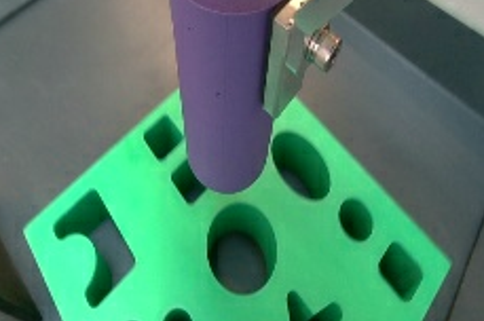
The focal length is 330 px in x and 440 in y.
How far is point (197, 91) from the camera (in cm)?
13.8
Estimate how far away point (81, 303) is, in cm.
22.7
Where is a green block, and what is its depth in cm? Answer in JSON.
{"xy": [341, 256], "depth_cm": 24.2}
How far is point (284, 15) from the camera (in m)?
0.11
